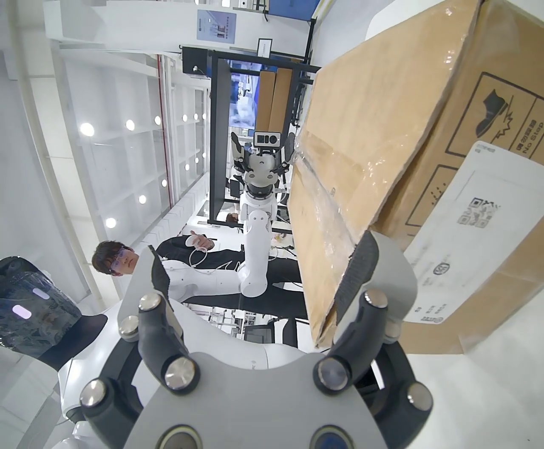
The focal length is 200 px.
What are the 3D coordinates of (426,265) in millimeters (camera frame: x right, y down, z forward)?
(102, 26, 127)

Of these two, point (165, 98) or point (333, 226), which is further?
point (165, 98)

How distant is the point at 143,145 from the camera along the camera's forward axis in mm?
5117

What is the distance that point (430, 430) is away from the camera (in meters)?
0.216

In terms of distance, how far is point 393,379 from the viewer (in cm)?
6.8

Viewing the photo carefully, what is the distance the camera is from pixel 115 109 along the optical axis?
4.219m

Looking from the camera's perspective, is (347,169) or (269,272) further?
(269,272)

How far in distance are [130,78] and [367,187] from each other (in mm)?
6258

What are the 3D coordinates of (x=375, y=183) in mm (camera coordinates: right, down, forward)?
(62, -23, 114)

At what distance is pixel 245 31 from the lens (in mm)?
3719

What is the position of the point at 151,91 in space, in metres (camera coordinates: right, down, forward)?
(-2.894, -3.365, 4.991)

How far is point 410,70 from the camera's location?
9.9cm

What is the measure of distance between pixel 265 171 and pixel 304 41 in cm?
488.8

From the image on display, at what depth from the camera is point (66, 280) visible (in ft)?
12.137

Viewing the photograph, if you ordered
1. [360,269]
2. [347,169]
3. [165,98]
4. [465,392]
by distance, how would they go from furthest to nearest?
[165,98] → [465,392] → [347,169] → [360,269]

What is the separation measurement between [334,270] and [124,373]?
137mm

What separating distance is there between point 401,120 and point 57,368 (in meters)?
0.690

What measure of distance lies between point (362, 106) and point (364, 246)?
0.110 meters

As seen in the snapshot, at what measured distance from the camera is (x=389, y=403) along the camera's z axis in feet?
0.206

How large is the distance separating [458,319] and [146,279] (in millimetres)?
227

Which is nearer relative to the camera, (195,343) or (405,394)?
(405,394)

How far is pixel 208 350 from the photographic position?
0.458 metres

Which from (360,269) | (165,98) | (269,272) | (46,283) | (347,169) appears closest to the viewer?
(360,269)
